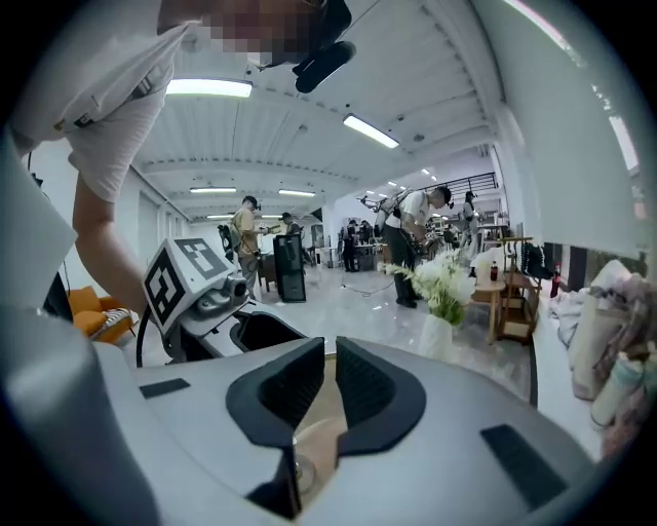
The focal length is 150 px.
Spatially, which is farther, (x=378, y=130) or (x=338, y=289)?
(x=338, y=289)

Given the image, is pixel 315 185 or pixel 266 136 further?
pixel 315 185

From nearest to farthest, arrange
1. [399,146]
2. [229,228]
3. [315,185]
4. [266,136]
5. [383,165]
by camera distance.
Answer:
1. [229,228]
2. [266,136]
3. [399,146]
4. [383,165]
5. [315,185]

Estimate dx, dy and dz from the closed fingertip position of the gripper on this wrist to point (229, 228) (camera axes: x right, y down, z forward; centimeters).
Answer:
(-134.3, -46.5, 168.0)

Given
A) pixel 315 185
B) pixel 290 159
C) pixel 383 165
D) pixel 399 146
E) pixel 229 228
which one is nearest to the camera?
pixel 229 228

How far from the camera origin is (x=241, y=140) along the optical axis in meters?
2.19

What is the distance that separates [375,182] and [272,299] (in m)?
4.00

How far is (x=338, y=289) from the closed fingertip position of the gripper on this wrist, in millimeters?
2900

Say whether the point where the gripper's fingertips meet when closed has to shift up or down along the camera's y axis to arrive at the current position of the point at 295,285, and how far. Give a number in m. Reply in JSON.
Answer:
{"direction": "down", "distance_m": 0.348}

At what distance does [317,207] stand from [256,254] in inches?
132.16

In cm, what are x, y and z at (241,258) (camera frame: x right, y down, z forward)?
(-120.8, -2.2, 188.6)

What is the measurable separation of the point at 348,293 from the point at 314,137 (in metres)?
3.00

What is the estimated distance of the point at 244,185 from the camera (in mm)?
4031

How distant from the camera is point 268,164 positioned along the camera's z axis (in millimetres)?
3202

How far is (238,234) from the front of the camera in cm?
180.4

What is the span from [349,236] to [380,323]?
3.35 metres

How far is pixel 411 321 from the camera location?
1.48 metres

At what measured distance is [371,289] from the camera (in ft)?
9.02

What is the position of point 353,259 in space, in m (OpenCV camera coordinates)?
(0.648, -0.020, 4.706)

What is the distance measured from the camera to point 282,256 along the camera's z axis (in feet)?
7.77

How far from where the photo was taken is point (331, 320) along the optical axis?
1744 mm

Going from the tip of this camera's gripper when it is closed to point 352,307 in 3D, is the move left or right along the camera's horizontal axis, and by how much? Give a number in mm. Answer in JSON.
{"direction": "right", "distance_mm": 279}

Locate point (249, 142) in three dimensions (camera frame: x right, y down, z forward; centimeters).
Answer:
(-156.5, -223.3, 230.6)

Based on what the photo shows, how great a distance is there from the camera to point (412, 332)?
128.3 centimetres

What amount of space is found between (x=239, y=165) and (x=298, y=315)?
11.240 ft

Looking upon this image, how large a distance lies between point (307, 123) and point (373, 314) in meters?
3.11

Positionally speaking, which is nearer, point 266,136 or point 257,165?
point 266,136
